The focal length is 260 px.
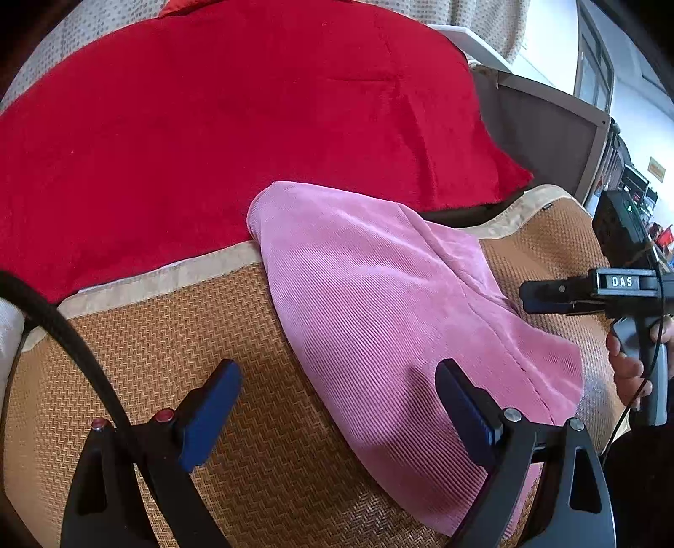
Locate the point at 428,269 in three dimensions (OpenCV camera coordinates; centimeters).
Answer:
(8.1, -1.8, 21.6)

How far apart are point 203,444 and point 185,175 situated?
0.360m

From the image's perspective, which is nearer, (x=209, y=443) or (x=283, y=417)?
(x=209, y=443)

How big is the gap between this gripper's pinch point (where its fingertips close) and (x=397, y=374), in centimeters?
4.3

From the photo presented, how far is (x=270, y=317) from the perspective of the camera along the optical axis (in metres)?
0.247

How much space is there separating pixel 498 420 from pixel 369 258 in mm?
165

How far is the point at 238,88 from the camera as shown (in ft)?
0.973

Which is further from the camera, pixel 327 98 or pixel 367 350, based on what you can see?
pixel 327 98

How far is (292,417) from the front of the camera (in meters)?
0.179

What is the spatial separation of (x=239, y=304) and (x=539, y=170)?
36.31 inches

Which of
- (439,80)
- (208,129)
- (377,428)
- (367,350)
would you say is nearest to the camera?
(377,428)

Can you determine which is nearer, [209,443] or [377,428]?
[209,443]

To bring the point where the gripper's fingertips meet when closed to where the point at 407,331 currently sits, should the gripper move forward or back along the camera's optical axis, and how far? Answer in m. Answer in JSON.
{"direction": "forward", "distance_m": 0.036}

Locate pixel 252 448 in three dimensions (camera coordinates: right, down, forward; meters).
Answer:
(-0.063, 0.119, 0.160)

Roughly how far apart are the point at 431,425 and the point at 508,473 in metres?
0.081

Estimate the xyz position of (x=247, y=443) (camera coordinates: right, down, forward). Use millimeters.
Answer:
(-67, 117, 162)

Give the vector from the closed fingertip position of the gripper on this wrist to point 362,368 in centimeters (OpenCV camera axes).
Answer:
(1.6, 1.4, 2.3)

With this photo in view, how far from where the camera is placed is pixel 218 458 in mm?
150

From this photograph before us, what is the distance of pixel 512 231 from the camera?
0.449 metres

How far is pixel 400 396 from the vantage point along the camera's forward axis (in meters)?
0.136

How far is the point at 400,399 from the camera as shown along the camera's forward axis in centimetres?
13.5

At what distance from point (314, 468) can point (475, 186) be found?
575 mm

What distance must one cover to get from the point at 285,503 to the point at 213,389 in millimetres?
119

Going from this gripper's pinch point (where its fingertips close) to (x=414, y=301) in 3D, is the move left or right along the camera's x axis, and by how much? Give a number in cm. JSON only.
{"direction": "right", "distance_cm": 6.0}

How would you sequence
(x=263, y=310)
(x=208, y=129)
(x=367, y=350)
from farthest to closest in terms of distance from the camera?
1. (x=208, y=129)
2. (x=263, y=310)
3. (x=367, y=350)

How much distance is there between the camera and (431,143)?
1.372 ft

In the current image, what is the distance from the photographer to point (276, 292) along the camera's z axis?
8.80 inches
